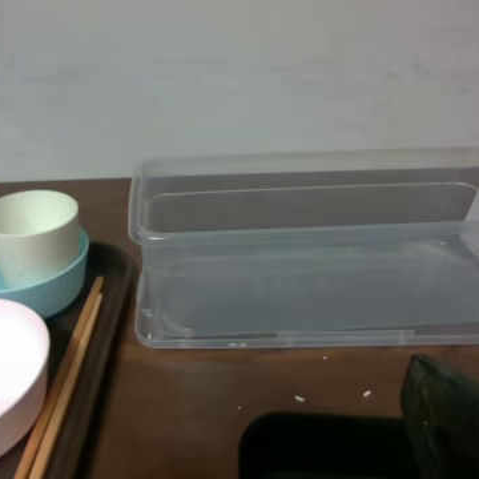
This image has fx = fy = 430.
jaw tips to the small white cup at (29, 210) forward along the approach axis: 0.271m
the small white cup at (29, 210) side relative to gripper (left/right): left
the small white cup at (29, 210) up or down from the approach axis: down
